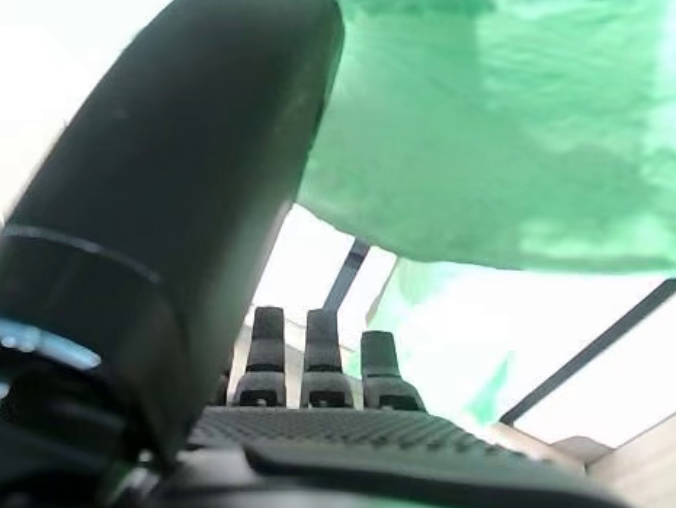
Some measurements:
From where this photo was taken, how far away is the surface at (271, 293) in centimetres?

Looks like 30.4 cm.

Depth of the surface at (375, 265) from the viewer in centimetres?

The depth is 27.5 cm.

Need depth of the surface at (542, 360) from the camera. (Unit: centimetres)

Somewhere near 29.1 cm.

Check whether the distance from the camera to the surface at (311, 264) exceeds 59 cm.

No.

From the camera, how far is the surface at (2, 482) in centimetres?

That's 4.1 cm.

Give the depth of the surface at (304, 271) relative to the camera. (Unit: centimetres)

Somewhere near 29.0 cm.

